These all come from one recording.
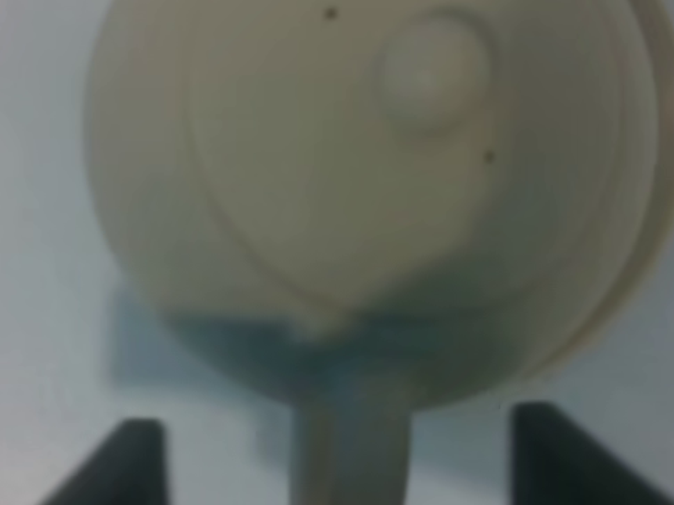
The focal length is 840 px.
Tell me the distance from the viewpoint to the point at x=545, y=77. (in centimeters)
16.5 cm

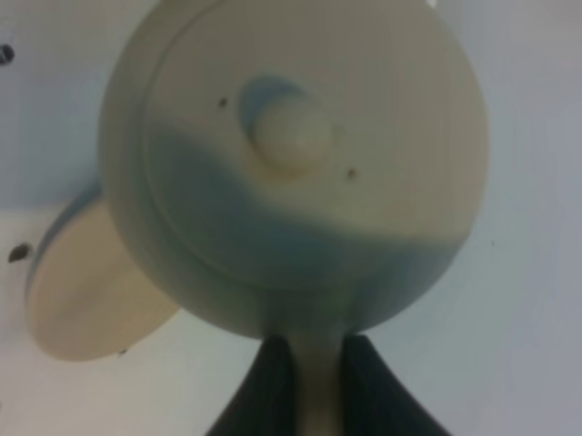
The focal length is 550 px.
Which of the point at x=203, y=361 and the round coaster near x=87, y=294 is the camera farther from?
the point at x=203, y=361

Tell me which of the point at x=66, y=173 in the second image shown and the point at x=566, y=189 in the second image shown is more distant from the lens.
the point at x=566, y=189 in the second image shown

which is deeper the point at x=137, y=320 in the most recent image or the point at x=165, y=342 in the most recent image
the point at x=165, y=342 in the most recent image

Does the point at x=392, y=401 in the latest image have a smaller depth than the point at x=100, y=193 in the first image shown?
yep

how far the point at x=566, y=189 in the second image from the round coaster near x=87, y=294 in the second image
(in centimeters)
30.3 cm

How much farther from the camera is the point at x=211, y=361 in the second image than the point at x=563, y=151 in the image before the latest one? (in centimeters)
26.2 cm

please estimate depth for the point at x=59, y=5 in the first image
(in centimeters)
17.0 cm

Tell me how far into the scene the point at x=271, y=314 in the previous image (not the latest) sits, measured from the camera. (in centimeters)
16.2 cm

